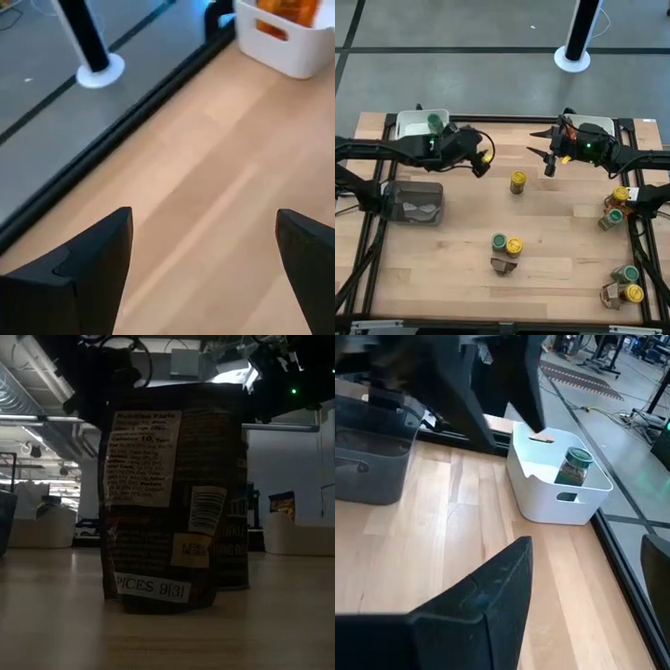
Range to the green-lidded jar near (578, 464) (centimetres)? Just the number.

45.8

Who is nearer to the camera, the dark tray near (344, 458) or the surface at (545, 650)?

surface at (545, 650)

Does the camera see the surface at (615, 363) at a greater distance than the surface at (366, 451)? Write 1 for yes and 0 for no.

1

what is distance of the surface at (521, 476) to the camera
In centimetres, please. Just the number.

49.3

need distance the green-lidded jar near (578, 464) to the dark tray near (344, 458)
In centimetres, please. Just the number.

30.0

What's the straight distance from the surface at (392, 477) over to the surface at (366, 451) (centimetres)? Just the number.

14.0

